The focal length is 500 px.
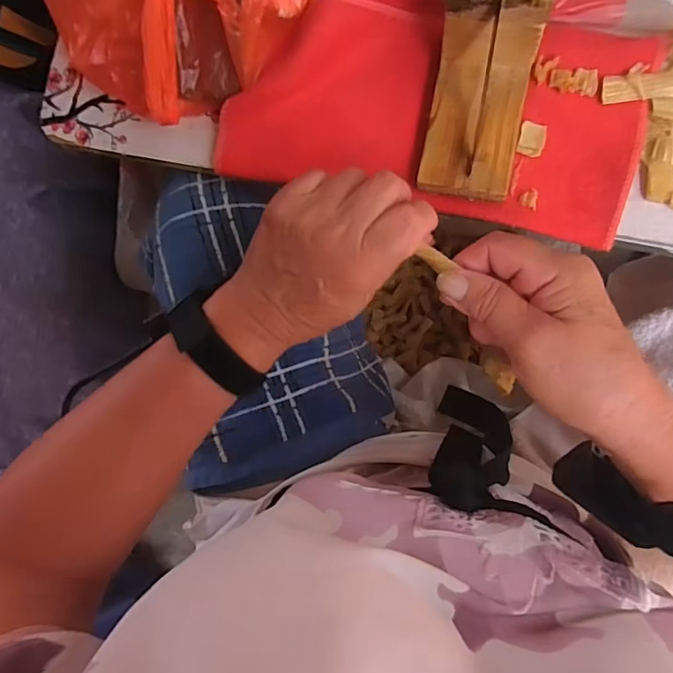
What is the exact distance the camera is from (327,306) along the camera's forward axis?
27.9 cm

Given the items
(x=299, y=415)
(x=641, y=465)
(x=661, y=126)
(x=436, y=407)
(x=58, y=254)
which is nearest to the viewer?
(x=641, y=465)

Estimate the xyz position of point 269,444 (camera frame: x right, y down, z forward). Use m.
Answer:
(-0.051, 0.089, 0.411)

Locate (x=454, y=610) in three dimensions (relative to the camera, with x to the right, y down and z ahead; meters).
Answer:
(0.053, 0.121, 0.212)

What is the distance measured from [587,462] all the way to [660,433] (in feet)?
0.248

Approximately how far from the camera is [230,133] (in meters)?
0.370

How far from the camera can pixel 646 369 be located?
0.217 meters

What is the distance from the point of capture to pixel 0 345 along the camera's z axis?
0.586 m

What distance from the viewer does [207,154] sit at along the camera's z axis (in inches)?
15.09

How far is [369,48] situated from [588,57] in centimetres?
15.0

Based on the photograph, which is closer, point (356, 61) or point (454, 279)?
point (454, 279)

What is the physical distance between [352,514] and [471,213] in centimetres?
20.9

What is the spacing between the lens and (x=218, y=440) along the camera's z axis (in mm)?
410

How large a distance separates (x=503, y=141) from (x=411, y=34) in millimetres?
102

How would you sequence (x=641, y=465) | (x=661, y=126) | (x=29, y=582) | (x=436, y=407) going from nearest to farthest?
(x=641, y=465) → (x=29, y=582) → (x=661, y=126) → (x=436, y=407)

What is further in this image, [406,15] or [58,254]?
[58,254]

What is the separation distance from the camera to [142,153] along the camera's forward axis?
399 millimetres

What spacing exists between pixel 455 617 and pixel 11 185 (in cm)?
57.9

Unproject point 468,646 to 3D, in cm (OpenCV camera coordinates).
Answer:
(5.6, 12.7, 19.7)

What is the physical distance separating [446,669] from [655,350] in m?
0.302

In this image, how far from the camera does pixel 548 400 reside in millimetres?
222

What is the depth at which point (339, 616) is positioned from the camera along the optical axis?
0.181m

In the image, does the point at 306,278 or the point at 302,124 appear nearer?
the point at 306,278
